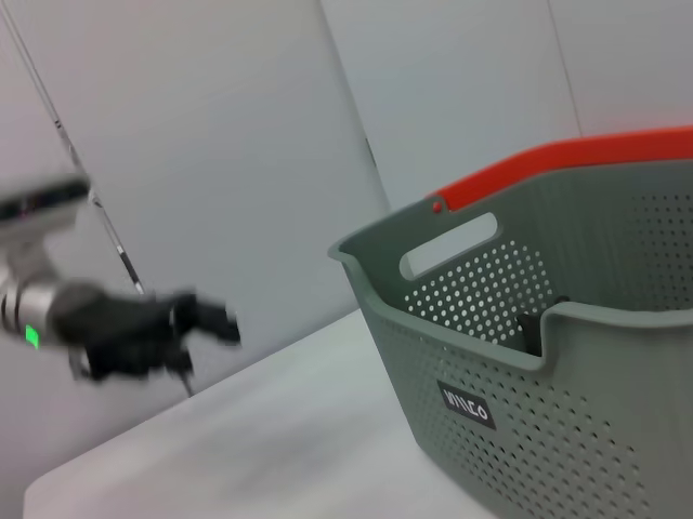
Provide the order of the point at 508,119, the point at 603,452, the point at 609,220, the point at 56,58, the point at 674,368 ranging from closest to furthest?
the point at 674,368 < the point at 603,452 < the point at 609,220 < the point at 508,119 < the point at 56,58

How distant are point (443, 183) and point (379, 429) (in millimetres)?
344

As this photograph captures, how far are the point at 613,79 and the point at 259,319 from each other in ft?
1.884

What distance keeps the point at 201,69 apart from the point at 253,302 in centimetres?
32.4

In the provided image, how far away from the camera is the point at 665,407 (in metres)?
0.277

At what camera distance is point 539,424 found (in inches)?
14.20

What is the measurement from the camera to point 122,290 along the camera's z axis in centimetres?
86.7

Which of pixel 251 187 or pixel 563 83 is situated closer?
pixel 563 83

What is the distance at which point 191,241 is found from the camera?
89.3 centimetres

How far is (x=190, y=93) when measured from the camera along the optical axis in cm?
86.1

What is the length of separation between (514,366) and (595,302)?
344 mm

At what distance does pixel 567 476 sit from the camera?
0.361 metres

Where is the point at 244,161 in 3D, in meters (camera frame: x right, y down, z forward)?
(-0.150, -0.139, 0.902)

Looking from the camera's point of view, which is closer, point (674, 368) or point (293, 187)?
point (674, 368)

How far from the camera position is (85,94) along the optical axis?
815mm

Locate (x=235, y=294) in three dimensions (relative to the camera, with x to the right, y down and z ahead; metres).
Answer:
(-0.166, 0.046, 0.927)

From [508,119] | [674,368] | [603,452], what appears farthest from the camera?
[508,119]

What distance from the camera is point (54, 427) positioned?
86.3 centimetres

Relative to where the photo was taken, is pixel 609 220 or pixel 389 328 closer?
pixel 389 328

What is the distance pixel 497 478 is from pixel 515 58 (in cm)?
41.0

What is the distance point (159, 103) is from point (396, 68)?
307 mm

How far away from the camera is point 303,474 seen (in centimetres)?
61.9

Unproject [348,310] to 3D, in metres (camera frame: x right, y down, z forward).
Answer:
(-0.008, 0.074, 0.992)
